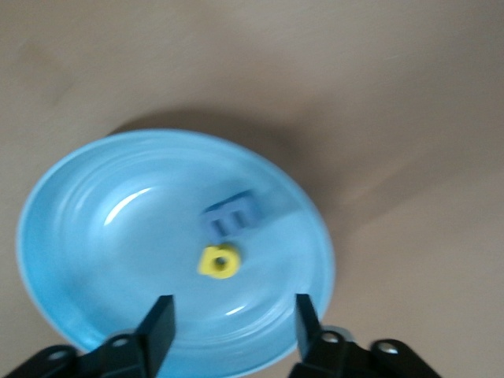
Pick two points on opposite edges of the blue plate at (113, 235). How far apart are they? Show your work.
True size ~ 19.5 cm
Opposite edges: (27, 199), (326, 306)
Size in pixels = sqrt((326 - 27)**2 + (306 - 199)**2) = 318 px
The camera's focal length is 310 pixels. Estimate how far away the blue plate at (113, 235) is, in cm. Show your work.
Depth = focal length * true size / size in pixels = 310 * 19.5 / 318 = 19.0 cm
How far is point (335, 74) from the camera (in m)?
0.167
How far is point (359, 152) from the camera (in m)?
0.185
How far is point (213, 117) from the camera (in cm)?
17.7
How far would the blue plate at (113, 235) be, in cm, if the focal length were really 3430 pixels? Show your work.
Depth = focal length * true size / size in pixels = 3430 * 19.5 / 318 = 210.3 cm
